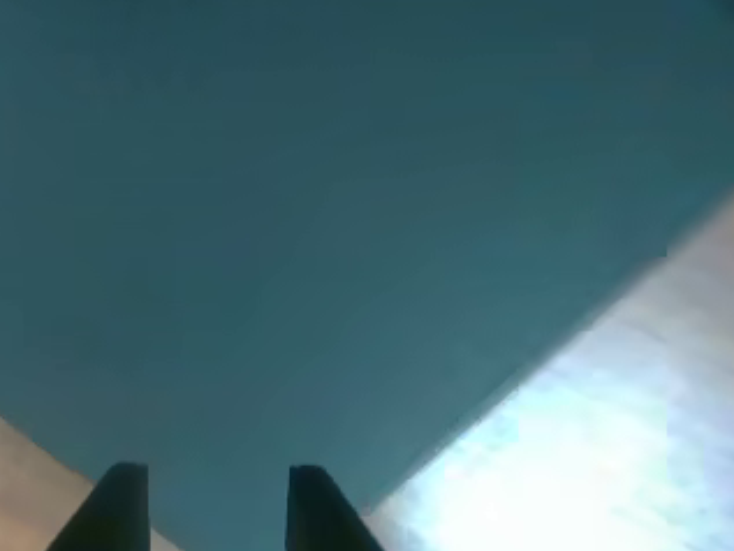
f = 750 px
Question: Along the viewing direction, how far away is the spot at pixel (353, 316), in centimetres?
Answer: 17.5 centimeters

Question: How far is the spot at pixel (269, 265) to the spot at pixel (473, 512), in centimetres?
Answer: 16.7 centimeters

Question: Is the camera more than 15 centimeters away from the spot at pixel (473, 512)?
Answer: yes

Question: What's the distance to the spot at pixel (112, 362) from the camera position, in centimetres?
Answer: 18.0 centimeters

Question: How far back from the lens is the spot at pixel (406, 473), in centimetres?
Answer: 19.1 centimeters

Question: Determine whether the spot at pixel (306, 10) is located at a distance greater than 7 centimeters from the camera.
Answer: yes

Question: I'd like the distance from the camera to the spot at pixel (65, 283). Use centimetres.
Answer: 17.3 centimeters

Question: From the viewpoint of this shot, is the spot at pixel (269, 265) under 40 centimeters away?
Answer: yes

